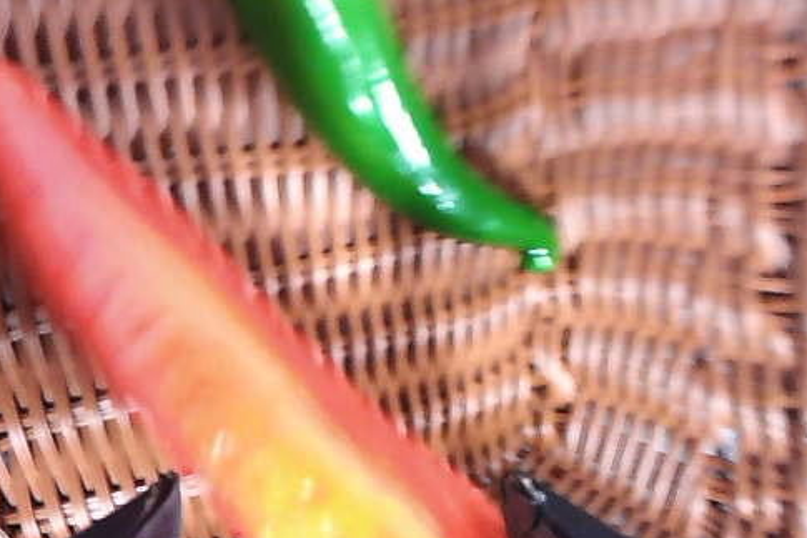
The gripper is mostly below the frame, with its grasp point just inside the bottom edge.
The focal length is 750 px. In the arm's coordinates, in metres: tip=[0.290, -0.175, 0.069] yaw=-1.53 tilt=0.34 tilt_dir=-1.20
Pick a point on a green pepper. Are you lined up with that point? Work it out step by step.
Green pepper: pixel (366, 95)
Where the gripper would land: (351, 527)
Offset right in the picture: about 0.015 m
Offset up in the picture: about 0.069 m
Picture right, in the arm's axes = (cos(yaw), sin(yaw)) = (cos(-1.53), sin(-1.53)) = (0.041, -0.999)
Picture up, in the arm's axes = (-sin(yaw), cos(yaw)) = (0.999, 0.041)
Move = offset right * picture right + offset up * picture up = 0.015 * (0.041, -0.999) + 0.069 * (0.999, 0.041) = (0.070, -0.012) m
New position = tip + move = (0.290, -0.175) + (0.070, -0.012) = (0.360, -0.187) m
Distance to move = sqrt(0.070^2 + (-0.012)^2) = 0.071 m
Lined up (within 0.02 m)? 0.071 >= 0.02, so no
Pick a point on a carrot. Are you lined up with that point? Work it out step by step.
Carrot: pixel (250, 445)
Where the gripper would land: (351, 527)
Offset right in the picture: about -0.015 m
Offset up in the picture: about 0.015 m
Picture right, in the arm's axes = (cos(yaw), sin(yaw)) = (cos(-1.53), sin(-1.53)) = (0.041, -0.999)
Picture up, in the arm's axes = (-sin(yaw), cos(yaw)) = (0.999, 0.041)
Move = offset right * picture right + offset up * picture up = -0.015 * (0.041, -0.999) + 0.015 * (0.999, 0.041) = (0.014, 0.016) m
New position = tip + move = (0.290, -0.175) + (0.014, 0.016) = (0.304, -0.159) m
Distance to move = sqrt(0.014^2 + 0.016^2) = 0.021 m
Lined up (within 0.02 m)? 0.021 >= 0.02, so no
